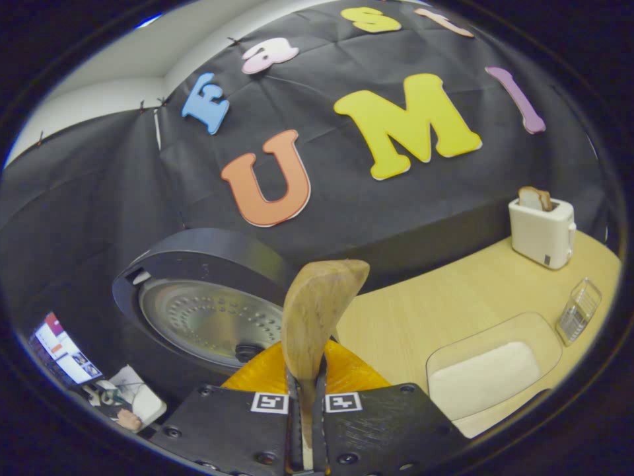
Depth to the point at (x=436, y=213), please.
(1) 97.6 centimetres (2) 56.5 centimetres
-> (2) 56.5 centimetres
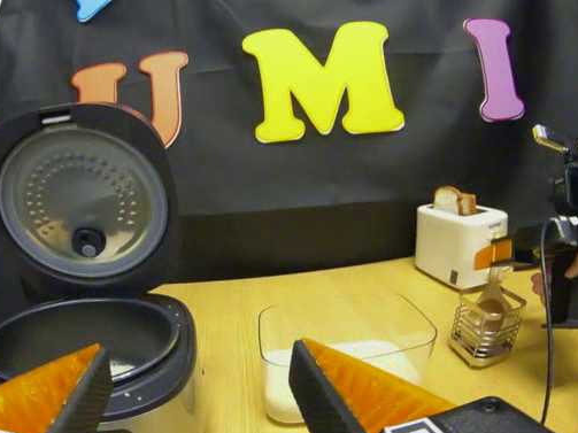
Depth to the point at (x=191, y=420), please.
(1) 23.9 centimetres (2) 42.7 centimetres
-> (1) 23.9 centimetres
